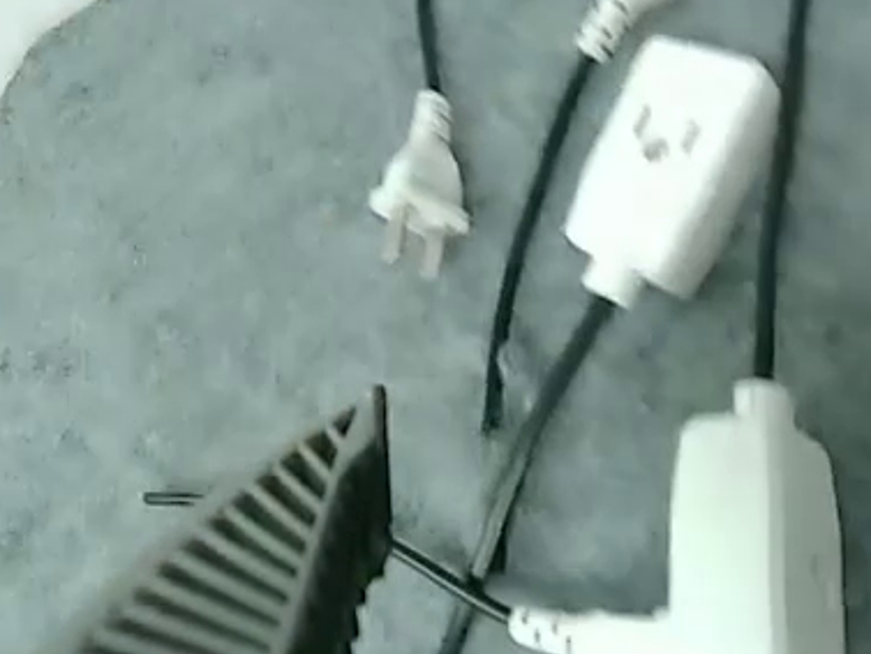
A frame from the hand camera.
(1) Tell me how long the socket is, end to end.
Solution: ~0.050 m
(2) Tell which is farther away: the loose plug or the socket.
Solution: the loose plug
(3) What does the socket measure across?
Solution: ~0.034 m
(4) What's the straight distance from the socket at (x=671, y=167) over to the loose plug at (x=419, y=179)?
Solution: ~0.072 m
